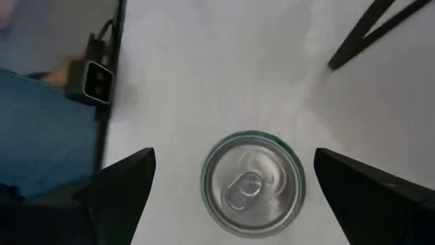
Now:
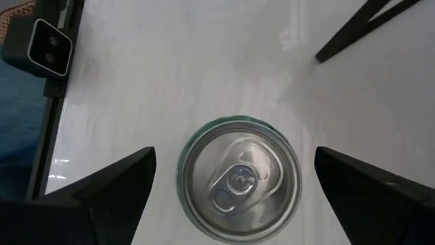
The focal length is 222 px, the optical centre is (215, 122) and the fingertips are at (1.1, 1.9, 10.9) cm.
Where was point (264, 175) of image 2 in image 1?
[269, 180]
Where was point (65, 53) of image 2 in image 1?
[109, 85]
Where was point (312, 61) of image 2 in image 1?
[326, 69]
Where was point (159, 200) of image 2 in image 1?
[188, 203]
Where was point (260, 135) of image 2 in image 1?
[267, 147]
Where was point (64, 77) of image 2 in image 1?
[108, 104]
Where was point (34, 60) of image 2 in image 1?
[87, 93]
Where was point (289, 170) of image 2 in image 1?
[292, 175]
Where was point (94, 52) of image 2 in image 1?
[131, 80]
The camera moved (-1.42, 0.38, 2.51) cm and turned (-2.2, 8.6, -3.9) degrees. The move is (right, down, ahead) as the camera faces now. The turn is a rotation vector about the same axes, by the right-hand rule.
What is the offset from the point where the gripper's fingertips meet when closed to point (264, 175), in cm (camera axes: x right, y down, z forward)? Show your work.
In image 1: (269, 180)
Lens distortion: small
Corrected for the turn = (269, 180) rotated by (2.2, -8.6, 3.9) degrees = (231, 172)
Shift in x = 231 - 264 = -33 px
Pixels from centre = 231 - 215 = 16 px
Depth = (focal length · move right - pixels from centre · move ahead) / shift = (222 · (-1.42) - 16 · 2.51) / (-33) = (-315.24 - 40.16) / (-33) = -355.4 / (-33) = 10.8 cm
Right of the camera = (x - centre x) · depth / focal length = (264 - 215) · 10.8 / 222 = 2.4 cm
Down from the camera = (y - centre y) · depth / focal length = (175 - 122) · 10.8 / 222 = 2.6 cm
Offset = (right, down, depth) - fingertips = (2.4, 2.6, 10.8) - (1.1, 1.9, 10.9) = (1.3, 0.7, -0.1) cm
If I closed now, would that point be between the fingertips? yes
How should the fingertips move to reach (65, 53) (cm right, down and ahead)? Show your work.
In image 1: (109, 85)
Lens distortion: small
Corrected for the turn = (109, 85) rotated by (2.2, -8.6, 3.9) degrees = (67, 63)
Shift in y = 63 - 53 = 10 px
Pixels from centre = 63 - 122 = -59 px
Depth = (focal length · move down - pixels from centre · move ahead) / shift = (222 · 0.38 - (-59) · 2.51) / 10 = (84.36 - (-148.09)) / 10 = 232.45 / 10 = 23.2 cm
Right of the camera ≈ -15.9 cm
Down from the camera ≈ -7.3 cm
Offset = (right, down, depth) - fingertips = (-15.9, -7.3, 23.2) - (1.1, 1.9, 10.9) = (-17.0, -9.2, 12.3) cm
If I closed now, would that point be between the fingertips? no
